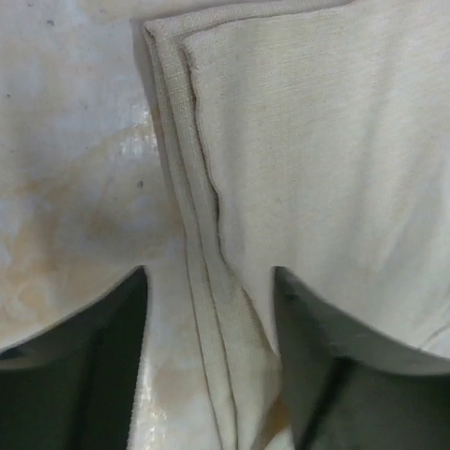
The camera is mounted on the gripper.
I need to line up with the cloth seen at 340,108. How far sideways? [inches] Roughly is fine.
2 inches to the right.
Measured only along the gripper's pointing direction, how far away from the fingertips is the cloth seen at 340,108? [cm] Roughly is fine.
8 centimeters.
